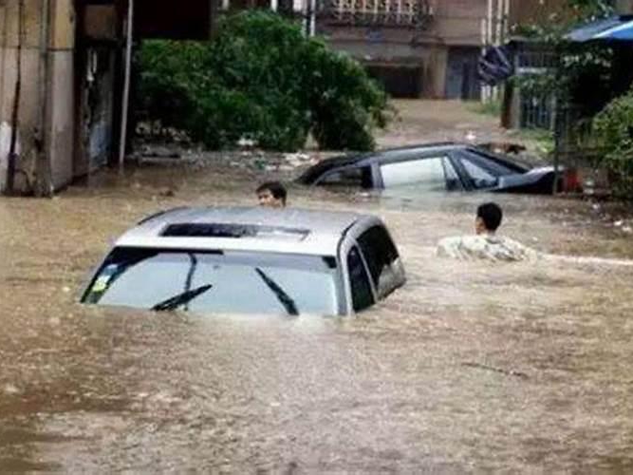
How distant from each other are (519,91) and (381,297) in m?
18.3

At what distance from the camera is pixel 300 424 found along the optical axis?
7997 mm

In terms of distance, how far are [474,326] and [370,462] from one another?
4141 millimetres

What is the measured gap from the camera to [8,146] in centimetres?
2007

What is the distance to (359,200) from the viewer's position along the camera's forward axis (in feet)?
68.6

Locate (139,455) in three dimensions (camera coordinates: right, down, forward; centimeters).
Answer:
(-70, 86, 733)

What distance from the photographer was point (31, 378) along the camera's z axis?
9011 millimetres

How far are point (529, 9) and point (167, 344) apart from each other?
46223 millimetres

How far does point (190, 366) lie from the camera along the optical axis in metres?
9.34

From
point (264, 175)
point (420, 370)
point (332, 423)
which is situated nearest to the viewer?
point (332, 423)

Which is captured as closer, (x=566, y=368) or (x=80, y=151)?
(x=566, y=368)

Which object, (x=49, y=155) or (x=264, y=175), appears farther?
(x=264, y=175)

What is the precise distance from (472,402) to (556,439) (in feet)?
2.75

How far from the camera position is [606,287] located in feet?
45.7

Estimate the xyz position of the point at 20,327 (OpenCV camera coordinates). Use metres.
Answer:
(-1.69, 0.51, 10.62)

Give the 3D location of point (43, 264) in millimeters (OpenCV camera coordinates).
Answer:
(-2058, 204, 13993)

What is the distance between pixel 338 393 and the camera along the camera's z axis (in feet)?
28.7

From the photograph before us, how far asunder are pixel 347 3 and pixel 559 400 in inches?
2073

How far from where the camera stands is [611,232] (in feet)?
62.8

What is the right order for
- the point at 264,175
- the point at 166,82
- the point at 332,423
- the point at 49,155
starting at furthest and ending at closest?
1. the point at 166,82
2. the point at 264,175
3. the point at 49,155
4. the point at 332,423

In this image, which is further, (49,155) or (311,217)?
(49,155)

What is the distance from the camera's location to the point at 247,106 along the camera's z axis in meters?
31.3

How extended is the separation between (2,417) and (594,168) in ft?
54.4
